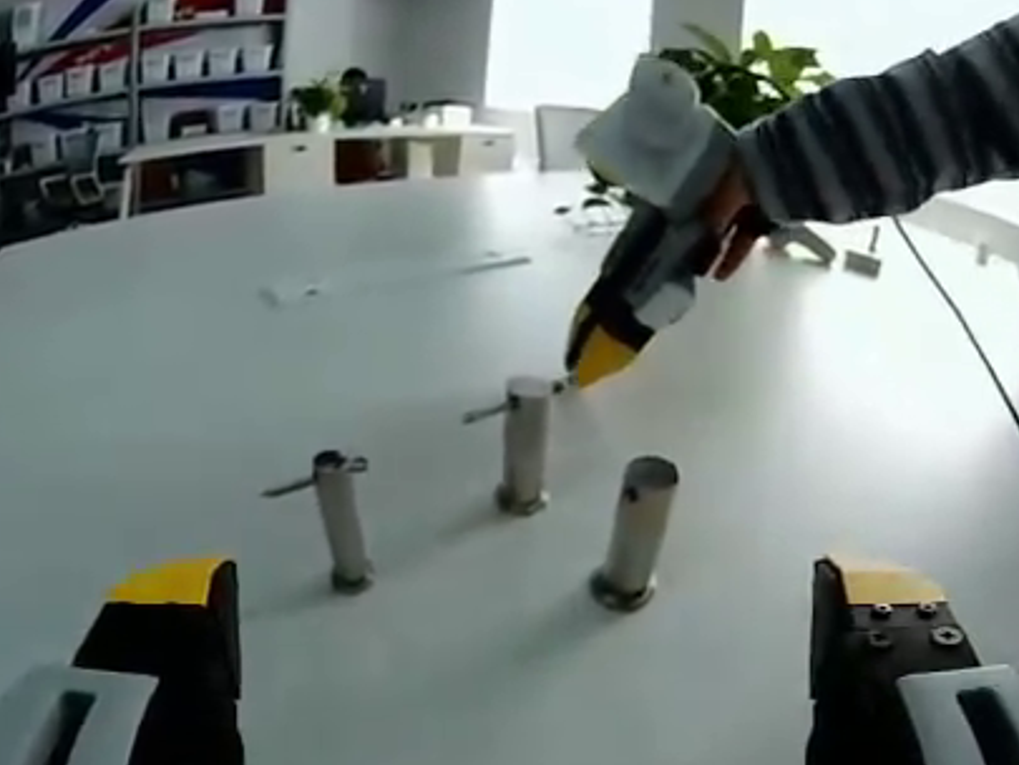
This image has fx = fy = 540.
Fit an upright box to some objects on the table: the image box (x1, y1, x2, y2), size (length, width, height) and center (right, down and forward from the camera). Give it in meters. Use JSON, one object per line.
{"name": "metal cylinder post", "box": [312, 450, 372, 594], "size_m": [0.016, 0.011, 0.064], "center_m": [-0.060, 0.057, 0.189]}
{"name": "metal cylinder post", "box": [591, 455, 679, 611], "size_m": [0.024, 0.016, 0.065], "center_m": [0.047, 0.061, 0.193]}

